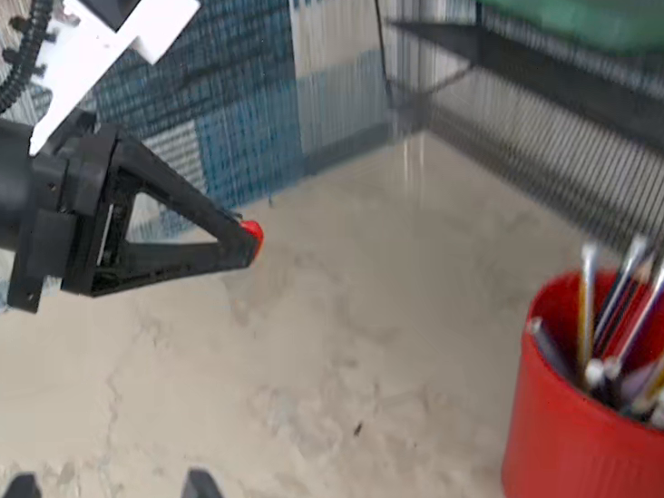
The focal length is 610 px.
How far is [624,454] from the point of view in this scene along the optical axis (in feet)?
1.334

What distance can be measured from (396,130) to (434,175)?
0.335 feet

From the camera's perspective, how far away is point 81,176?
23.2cm

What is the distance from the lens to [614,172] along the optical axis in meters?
0.702

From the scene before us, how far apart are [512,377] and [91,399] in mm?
365

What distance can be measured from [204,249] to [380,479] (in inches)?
12.03

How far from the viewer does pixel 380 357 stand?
24.20 inches

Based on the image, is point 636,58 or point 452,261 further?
point 452,261

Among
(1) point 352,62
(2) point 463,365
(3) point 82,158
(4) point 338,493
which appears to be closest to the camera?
(3) point 82,158

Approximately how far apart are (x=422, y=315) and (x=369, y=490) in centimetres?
17.6

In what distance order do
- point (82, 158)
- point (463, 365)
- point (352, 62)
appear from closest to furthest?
point (82, 158) → point (463, 365) → point (352, 62)

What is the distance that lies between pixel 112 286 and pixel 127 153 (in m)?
0.058

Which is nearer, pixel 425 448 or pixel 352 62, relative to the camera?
pixel 425 448

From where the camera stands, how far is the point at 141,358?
0.605 m

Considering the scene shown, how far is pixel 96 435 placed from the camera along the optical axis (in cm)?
54.6

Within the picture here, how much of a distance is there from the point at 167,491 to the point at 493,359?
295 mm

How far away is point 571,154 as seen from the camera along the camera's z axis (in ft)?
2.401

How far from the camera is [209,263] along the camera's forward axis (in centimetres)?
28.8

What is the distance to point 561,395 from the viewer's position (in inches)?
16.13

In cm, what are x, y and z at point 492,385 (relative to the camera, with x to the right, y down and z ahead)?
(11.7, 10.0, 59.7)

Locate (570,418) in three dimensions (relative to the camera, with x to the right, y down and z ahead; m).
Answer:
(0.118, 0.083, 0.414)

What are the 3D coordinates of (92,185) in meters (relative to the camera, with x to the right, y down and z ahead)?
(-0.094, -0.023, 0.233)
